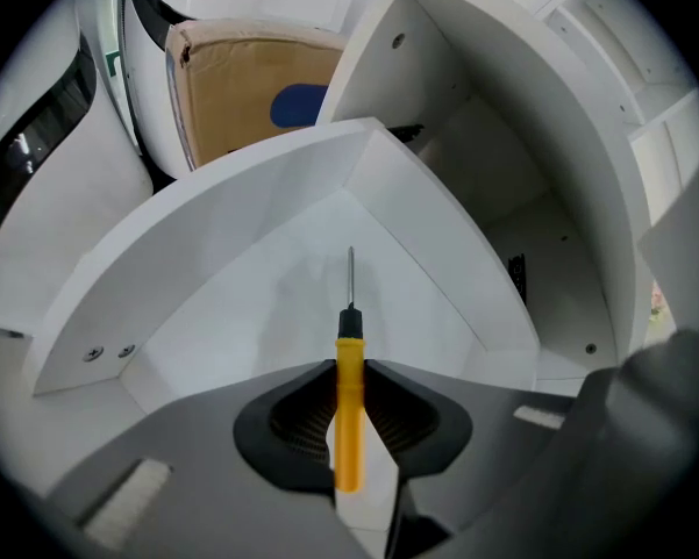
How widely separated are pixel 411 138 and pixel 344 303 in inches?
14.49

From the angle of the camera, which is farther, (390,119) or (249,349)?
(390,119)

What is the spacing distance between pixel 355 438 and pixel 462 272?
7.46 inches

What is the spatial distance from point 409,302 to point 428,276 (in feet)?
0.17

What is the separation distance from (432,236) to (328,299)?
0.13 m

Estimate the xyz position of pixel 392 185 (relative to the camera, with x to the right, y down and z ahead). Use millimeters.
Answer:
(44, -95, 163)

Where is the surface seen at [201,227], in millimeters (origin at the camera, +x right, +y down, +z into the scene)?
(-80, -29, 76)

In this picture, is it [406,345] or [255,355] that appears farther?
[406,345]

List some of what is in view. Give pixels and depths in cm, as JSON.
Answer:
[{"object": "open drawer", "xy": [241, 323], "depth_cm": 12.5}, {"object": "screwdriver", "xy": [348, 409], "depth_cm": 9.8}]

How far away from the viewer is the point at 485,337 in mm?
216

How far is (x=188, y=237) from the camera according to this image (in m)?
0.07

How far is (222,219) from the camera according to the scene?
0.285 ft

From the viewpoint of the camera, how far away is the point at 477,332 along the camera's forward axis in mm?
223

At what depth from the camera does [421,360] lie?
0.592ft

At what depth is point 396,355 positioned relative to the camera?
0.559ft

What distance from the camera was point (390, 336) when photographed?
6.82 inches

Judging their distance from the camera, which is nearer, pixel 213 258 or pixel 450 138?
pixel 213 258

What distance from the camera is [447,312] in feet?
0.71
